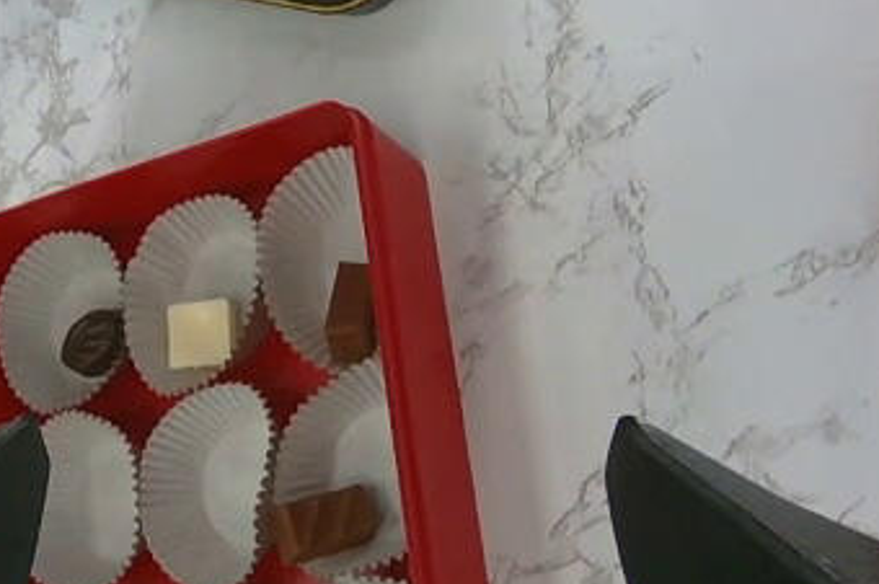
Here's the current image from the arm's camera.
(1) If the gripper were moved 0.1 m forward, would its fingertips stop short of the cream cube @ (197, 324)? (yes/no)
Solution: yes
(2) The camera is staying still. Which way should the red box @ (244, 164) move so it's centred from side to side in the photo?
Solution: right
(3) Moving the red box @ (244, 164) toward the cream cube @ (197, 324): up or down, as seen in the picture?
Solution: down
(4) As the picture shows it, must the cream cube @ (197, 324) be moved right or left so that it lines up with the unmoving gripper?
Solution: right
